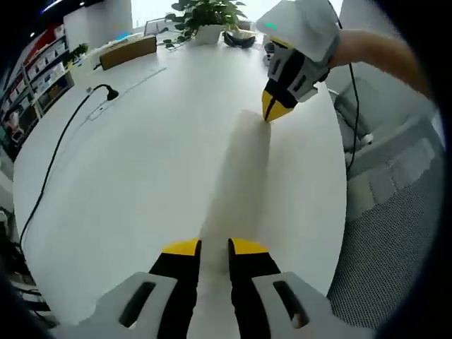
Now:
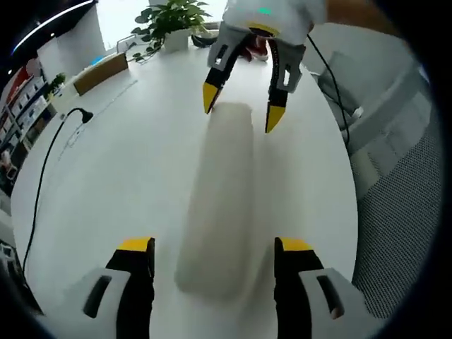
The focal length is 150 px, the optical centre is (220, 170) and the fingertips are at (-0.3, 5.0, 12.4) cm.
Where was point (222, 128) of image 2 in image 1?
[244, 136]
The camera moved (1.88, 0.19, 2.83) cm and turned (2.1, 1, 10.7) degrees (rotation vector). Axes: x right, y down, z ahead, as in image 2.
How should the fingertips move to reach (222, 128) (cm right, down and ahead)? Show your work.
Same point in image 1: (244, 136)
Lens distortion: too large to triangulate
Estimated depth ~ 21.2 cm
Right of the camera ~ 0.3 cm
Down from the camera ~ -6.1 cm
From the fingertips = (right, down, depth) - fingertips = (0.3, -6.1, 21.2) - (-0.3, 5.0, 12.4) = (0.6, -11.1, 8.8) cm
Would closing now pinch that exact spot? no
